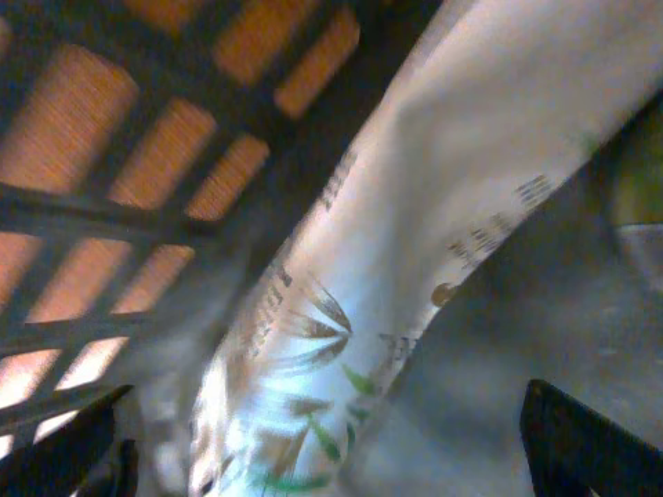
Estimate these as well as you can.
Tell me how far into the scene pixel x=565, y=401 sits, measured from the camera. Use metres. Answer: approx. 0.085 metres
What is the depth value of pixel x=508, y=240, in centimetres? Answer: approx. 11.8 centimetres
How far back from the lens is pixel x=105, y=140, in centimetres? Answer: approx. 8.1 centimetres
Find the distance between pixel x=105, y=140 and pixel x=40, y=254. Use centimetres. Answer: approx. 2.8 centimetres
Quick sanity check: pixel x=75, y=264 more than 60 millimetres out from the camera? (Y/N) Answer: Y
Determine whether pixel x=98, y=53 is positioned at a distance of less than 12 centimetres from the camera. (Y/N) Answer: Y
